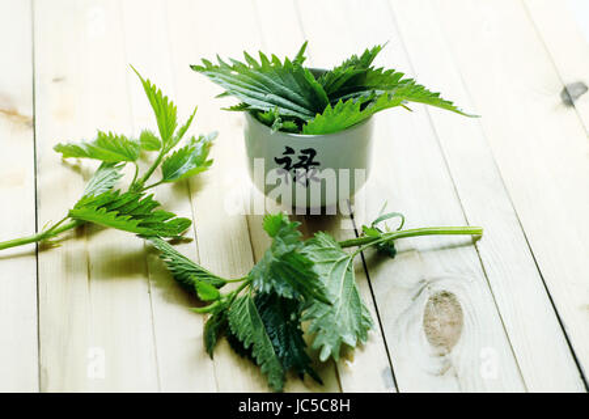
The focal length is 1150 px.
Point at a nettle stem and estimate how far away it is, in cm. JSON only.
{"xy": [411, 233], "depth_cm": 65.0}
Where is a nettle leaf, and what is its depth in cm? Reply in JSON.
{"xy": [371, 108], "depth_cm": 61.3}
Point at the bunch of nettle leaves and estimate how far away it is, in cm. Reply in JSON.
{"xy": [316, 92], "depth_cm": 63.6}
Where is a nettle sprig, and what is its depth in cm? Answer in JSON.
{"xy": [292, 296], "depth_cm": 58.8}
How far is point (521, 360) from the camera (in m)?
0.613
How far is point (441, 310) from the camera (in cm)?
63.5
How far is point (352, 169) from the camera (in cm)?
64.5
